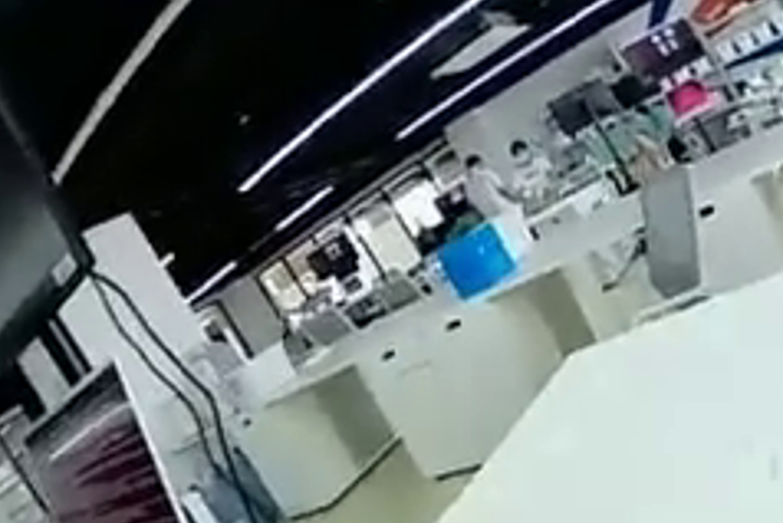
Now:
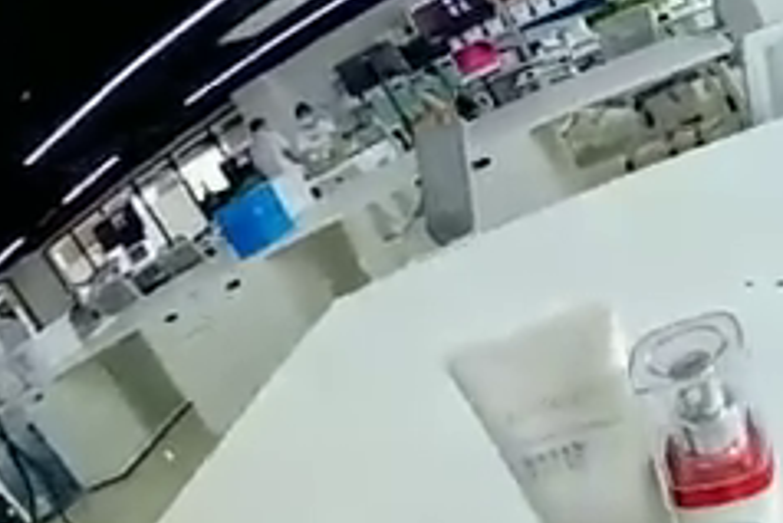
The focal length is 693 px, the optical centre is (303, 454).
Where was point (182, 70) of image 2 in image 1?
[397, 103]
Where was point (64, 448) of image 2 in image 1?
[268, 474]
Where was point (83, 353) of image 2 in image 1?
[296, 383]
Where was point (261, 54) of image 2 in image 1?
[473, 88]
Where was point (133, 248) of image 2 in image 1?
[346, 279]
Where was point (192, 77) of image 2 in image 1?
[406, 110]
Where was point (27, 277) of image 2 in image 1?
[238, 301]
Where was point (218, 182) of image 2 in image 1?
[432, 217]
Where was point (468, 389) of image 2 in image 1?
out of view
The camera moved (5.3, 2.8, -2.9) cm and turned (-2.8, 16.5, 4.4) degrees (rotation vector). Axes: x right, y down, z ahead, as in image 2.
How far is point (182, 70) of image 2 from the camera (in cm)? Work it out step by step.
In image 1: (397, 103)
Lens distortion: too large to triangulate
Estimated depth ≈ 521.8 cm
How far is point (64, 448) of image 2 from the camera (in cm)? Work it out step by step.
In image 1: (268, 474)
Lens distortion: too large to triangulate
Estimated depth ≈ 386.7 cm
